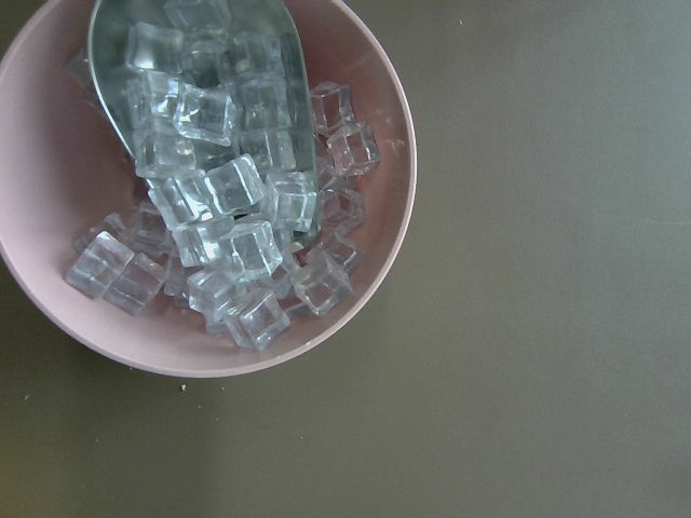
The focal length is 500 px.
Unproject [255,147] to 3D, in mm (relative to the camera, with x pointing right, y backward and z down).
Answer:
(-45, -245, -54)

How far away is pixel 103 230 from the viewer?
10.55 inches

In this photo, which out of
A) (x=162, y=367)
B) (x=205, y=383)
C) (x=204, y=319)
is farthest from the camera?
(x=205, y=383)

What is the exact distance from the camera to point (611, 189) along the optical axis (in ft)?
1.138

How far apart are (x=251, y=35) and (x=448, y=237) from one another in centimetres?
17.8

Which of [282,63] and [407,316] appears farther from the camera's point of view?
[407,316]

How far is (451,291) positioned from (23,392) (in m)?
0.286

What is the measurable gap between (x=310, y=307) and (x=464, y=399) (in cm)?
14.7

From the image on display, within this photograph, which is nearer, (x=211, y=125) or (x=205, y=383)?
(x=211, y=125)

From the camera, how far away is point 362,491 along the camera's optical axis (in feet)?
1.103

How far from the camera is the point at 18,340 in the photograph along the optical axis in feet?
1.040

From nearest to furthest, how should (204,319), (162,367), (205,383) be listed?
(162,367) < (204,319) < (205,383)

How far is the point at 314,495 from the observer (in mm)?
334

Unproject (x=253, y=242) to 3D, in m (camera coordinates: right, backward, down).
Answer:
(-0.045, -0.240, -0.007)

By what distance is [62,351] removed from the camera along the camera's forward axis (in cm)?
31.9

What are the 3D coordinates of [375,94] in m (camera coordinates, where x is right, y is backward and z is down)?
(0.015, -0.259, -0.085)

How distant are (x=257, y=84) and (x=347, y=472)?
0.821 feet

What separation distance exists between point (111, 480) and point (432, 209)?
275mm

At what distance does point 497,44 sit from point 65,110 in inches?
10.65

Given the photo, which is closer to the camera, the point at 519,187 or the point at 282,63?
the point at 282,63

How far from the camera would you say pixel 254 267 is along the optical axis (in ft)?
0.798

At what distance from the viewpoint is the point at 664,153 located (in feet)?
1.147

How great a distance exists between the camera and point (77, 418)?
321 mm
